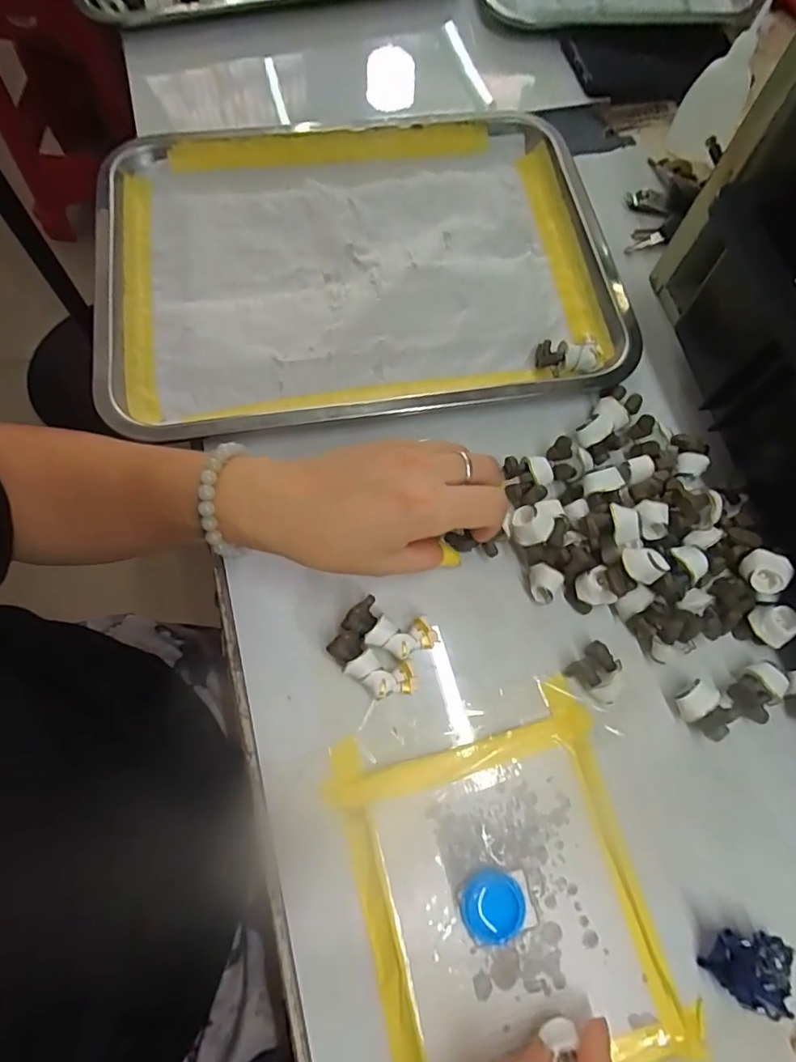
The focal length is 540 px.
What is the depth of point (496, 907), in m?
0.252
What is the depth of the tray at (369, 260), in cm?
37.9
